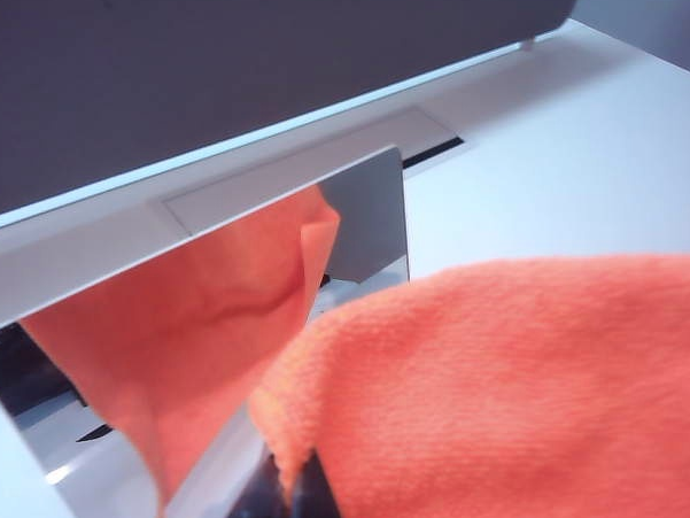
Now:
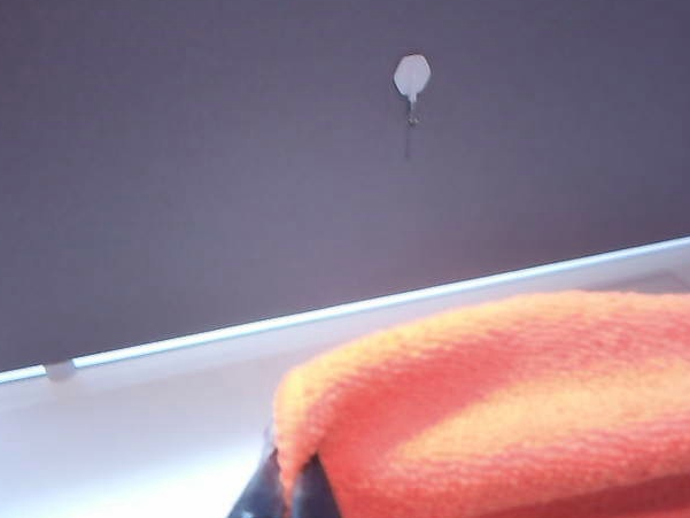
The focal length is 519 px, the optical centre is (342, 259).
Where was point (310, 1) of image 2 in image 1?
out of view
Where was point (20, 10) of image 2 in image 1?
out of view
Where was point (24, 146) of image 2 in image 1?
out of view
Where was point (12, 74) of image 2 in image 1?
out of view
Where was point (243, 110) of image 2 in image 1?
out of view
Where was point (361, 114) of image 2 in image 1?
out of view
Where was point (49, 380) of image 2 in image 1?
out of view
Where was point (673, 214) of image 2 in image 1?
[409, 51]
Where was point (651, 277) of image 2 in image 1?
[397, 114]
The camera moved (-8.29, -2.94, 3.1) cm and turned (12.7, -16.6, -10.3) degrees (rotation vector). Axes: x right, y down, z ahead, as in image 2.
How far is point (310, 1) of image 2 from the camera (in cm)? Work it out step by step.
Match in image 1: out of view, so can't triangulate
Depth: about 36.0 cm
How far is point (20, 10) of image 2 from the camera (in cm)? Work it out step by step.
Match in image 1: out of view, so can't triangulate
Depth: about 30.7 cm
